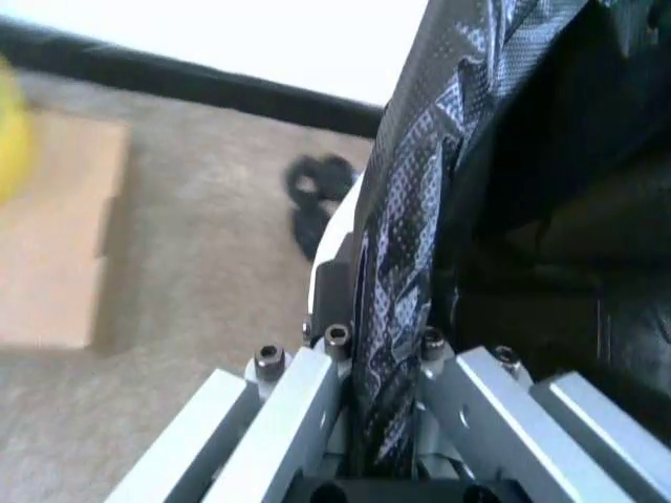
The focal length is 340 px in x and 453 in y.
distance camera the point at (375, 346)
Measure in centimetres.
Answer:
8.7 cm
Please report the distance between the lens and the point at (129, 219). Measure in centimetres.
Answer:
39.5 cm
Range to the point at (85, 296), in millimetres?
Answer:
312 mm
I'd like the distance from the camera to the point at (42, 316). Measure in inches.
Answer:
11.7 in
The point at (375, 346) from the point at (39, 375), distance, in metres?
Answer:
0.376 m
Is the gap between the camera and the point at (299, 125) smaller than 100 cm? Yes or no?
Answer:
yes
